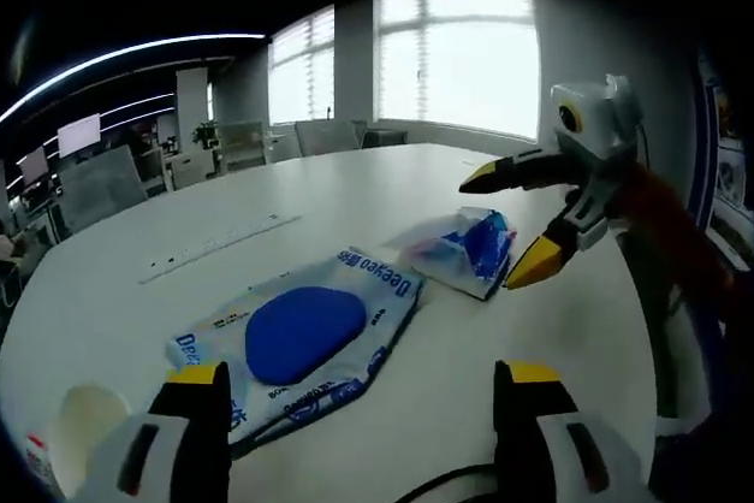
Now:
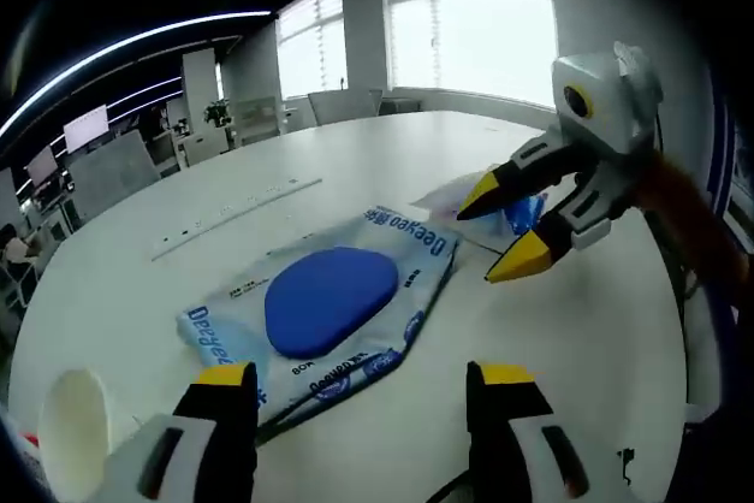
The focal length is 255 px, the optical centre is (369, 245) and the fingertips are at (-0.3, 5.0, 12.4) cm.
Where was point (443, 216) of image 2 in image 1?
[411, 256]
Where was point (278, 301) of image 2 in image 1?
[258, 333]
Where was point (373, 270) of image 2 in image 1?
[343, 308]
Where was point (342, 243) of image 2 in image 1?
[315, 283]
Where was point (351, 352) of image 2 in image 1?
[320, 380]
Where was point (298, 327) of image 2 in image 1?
[275, 357]
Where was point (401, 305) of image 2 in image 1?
[366, 340]
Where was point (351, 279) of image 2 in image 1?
[322, 316]
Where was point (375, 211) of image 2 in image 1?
[348, 252]
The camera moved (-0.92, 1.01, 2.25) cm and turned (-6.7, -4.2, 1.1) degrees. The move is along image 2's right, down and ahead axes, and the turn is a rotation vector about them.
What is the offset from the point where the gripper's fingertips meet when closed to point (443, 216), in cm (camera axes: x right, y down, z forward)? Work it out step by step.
In image 1: (411, 256)
Lens distortion: too large to triangulate
Depth ≈ 25.6 cm
Right of the camera ≈ 7.6 cm
Down from the camera ≈ -3.1 cm
Offset = (right, down, depth) - fingertips = (7.6, -3.1, 25.6) - (-0.3, 5.0, 12.4) = (7.9, -8.1, 13.2) cm
Is that point where the fingertips would close? no
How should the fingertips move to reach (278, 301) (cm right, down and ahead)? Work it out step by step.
In image 1: (258, 333)
Lens distortion: too large to triangulate
Depth ≈ 16.9 cm
Right of the camera ≈ -6.5 cm
Down from the camera ≈ 3.9 cm
Offset = (right, down, depth) - fingertips = (-6.5, 3.9, 16.9) - (-0.3, 5.0, 12.4) = (-6.2, -1.1, 4.5) cm
Is that point where the fingertips would close? no
